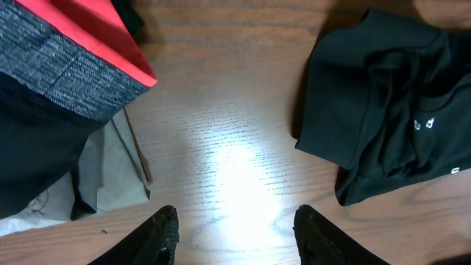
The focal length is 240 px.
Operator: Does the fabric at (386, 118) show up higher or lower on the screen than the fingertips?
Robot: Higher.
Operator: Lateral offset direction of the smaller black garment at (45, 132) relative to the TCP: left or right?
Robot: Left.
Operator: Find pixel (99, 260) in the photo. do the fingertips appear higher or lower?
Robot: Higher.
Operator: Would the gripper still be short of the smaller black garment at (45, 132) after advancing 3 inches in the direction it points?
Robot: No.
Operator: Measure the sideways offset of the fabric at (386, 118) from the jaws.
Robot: Right 14.8 centimeters.
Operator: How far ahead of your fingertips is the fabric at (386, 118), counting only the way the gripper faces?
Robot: Approx. 14.6 centimeters.
